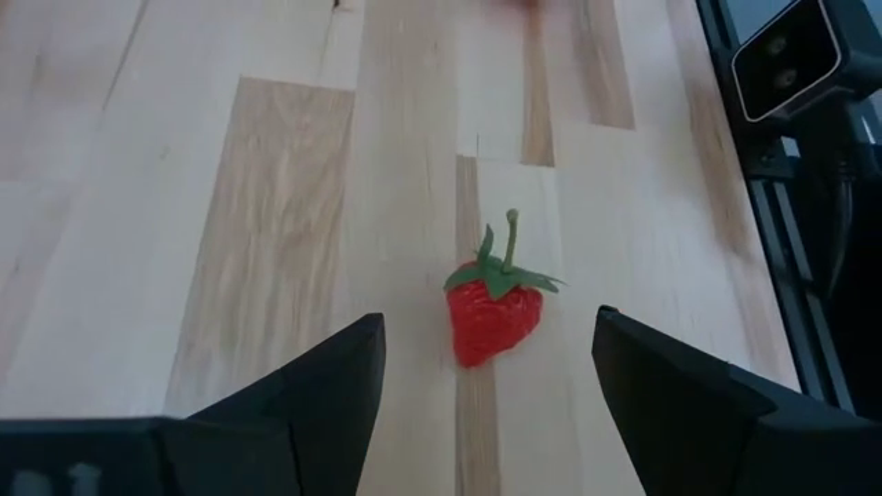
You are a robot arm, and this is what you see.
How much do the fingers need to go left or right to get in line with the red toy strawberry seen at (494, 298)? right: 0.4 centimetres
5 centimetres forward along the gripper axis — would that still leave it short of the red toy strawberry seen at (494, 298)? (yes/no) no
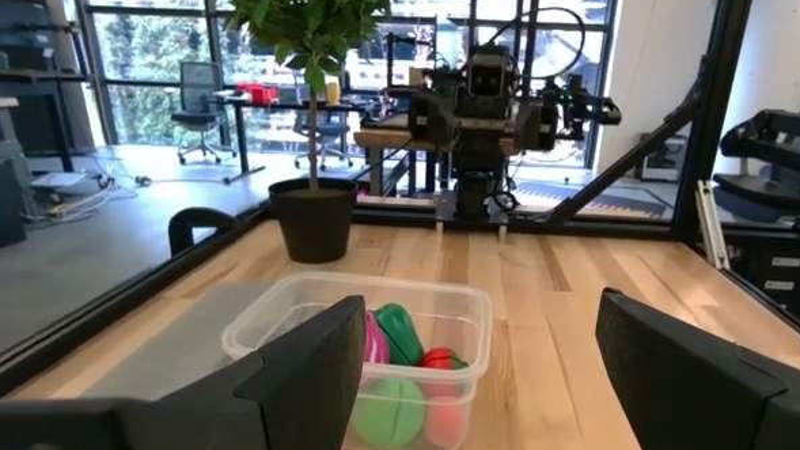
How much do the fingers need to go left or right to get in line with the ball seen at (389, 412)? left: 4.1 centimetres
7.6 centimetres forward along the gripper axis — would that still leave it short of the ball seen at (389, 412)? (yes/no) yes
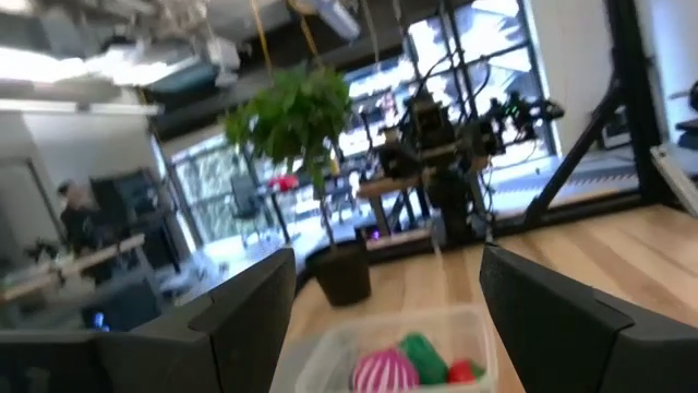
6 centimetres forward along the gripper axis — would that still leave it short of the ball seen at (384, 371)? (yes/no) yes
